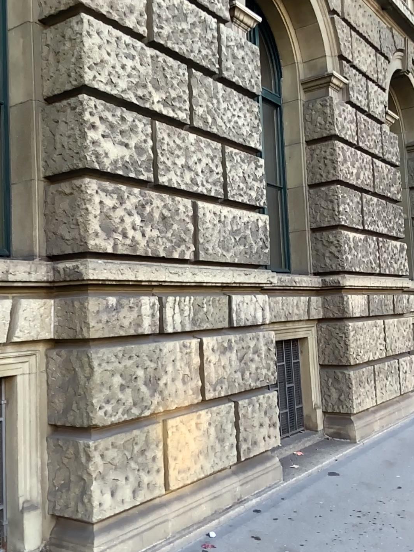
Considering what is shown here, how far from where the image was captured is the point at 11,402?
3600mm

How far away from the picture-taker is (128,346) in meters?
3.94

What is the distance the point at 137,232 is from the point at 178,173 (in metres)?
0.65

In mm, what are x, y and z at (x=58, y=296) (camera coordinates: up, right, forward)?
(-123, -882, 3671)

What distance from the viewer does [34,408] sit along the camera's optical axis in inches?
144

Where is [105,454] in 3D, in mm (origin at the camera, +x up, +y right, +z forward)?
(-1054, -601, 3702)

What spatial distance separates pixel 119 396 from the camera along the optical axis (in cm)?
381

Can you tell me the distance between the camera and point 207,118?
4.79m

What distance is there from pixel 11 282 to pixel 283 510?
259cm

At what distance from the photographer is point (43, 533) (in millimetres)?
3695

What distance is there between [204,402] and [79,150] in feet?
6.59

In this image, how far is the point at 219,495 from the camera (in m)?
4.53

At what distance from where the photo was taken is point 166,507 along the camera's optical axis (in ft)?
13.4

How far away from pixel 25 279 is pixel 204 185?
1.71 meters

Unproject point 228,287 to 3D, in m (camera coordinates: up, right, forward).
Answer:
(-0.09, 0.17, 4.90)

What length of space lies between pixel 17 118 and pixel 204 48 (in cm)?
171

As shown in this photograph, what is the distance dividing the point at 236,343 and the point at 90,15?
2.64m

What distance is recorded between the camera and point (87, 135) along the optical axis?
375 centimetres
